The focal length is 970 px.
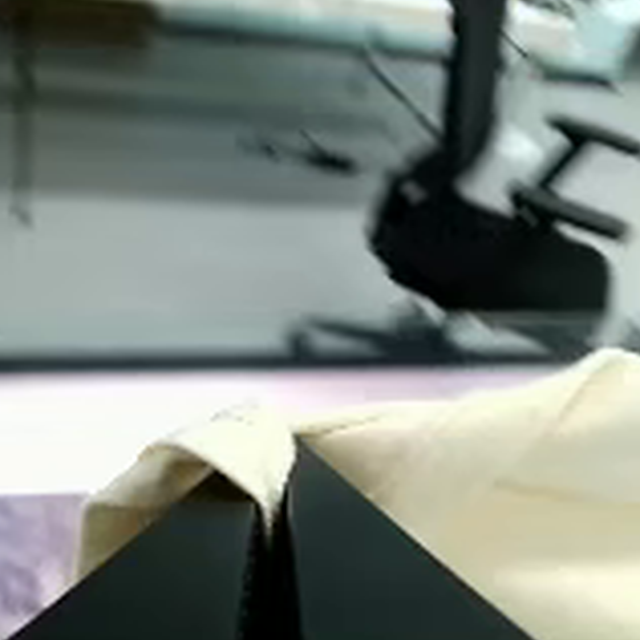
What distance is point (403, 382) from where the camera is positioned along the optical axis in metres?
1.266

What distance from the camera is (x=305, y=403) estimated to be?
118.2cm

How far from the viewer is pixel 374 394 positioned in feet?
4.062

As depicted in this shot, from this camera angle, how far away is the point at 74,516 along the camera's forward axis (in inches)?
36.71

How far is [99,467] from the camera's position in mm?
997
